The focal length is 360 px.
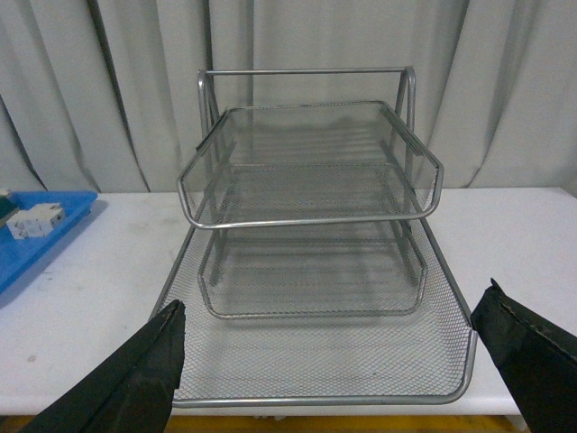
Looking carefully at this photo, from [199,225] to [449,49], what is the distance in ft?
1.691

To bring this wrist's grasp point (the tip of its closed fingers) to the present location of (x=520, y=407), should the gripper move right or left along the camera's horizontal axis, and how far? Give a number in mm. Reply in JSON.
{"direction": "right", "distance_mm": 48}

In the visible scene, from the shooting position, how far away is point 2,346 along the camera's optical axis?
0.421 meters

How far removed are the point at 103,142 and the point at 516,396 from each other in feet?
2.441

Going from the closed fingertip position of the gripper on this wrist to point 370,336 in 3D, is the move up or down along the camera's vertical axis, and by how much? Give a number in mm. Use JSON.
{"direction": "down", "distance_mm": 112}

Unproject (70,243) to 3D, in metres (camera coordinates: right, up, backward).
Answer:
(-0.367, -0.037, -0.600)

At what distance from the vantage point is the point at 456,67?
0.593 meters

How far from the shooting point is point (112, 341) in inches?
16.65

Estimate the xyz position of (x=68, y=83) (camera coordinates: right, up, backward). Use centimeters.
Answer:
(-37.7, 23.6, -61.0)

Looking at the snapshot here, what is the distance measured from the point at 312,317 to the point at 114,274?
0.991 ft

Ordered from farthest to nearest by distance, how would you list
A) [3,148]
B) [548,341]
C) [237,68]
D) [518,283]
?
[3,148] → [237,68] → [518,283] → [548,341]

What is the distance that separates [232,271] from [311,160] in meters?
0.284

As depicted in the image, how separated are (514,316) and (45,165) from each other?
2.750 feet

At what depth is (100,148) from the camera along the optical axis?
68.5cm

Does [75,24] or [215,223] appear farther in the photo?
[75,24]

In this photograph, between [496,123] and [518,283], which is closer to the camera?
[518,283]

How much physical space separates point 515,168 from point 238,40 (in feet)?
1.858

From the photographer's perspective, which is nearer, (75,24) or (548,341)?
(548,341)

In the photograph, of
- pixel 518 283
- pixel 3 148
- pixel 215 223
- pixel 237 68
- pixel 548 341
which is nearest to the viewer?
pixel 548 341

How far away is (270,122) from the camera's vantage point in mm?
650

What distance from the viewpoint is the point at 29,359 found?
0.405 m

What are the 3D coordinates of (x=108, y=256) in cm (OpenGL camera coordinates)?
(-28.5, -5.7, -56.6)

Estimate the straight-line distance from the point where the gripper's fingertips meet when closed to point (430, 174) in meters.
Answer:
0.303

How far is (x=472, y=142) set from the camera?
66.9 centimetres

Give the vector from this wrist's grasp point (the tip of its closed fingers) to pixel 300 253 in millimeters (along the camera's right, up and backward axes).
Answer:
(10, -29, -457)

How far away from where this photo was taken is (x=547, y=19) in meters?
0.547

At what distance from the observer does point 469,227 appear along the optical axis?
0.607m
